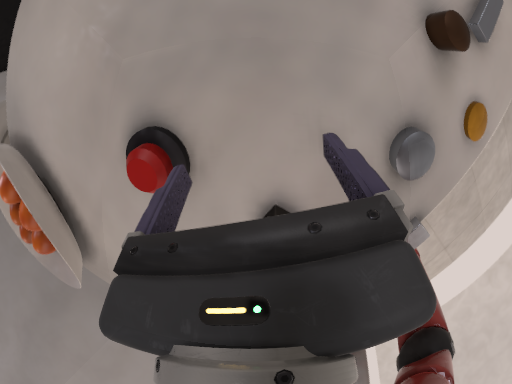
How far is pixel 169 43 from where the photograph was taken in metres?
0.13

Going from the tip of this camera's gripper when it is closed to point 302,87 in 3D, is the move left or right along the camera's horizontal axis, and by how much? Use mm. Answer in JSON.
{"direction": "right", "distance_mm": 42}

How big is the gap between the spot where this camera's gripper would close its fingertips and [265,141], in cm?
3.8

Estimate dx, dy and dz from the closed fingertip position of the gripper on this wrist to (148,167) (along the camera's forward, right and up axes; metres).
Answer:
(0.013, -0.098, -0.003)

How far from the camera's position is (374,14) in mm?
99

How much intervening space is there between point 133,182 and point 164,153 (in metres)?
0.05

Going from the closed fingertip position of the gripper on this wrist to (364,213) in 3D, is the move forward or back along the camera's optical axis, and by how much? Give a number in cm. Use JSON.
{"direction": "back", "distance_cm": 9.2}

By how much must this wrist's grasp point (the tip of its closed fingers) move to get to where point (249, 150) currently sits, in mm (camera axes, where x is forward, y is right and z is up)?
(36, -4, 14)

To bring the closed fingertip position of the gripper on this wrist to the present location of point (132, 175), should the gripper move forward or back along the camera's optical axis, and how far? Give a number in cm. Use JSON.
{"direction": "forward", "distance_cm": 2.0}

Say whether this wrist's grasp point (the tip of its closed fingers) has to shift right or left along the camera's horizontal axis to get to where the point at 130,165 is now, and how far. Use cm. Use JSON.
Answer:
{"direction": "left", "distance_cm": 12.0}

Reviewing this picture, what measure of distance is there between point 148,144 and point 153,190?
46 millimetres

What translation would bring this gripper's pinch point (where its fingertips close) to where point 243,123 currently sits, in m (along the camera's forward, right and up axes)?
(0.021, -0.009, 0.037)

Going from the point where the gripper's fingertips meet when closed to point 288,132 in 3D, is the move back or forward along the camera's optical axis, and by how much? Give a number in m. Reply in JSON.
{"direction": "forward", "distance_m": 0.022}

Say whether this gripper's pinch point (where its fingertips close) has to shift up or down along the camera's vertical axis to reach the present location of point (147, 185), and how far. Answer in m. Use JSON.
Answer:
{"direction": "down", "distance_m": 0.019}

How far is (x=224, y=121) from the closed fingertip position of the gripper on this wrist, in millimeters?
52

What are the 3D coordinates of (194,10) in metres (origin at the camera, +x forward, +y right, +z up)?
(0.113, -0.053, 0.157)

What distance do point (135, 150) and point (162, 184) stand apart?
1.72 inches

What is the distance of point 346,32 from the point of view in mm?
115

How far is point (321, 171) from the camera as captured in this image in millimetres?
191

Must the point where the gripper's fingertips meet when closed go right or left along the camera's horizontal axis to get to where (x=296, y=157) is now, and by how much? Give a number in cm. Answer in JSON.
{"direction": "right", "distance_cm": 4.2}
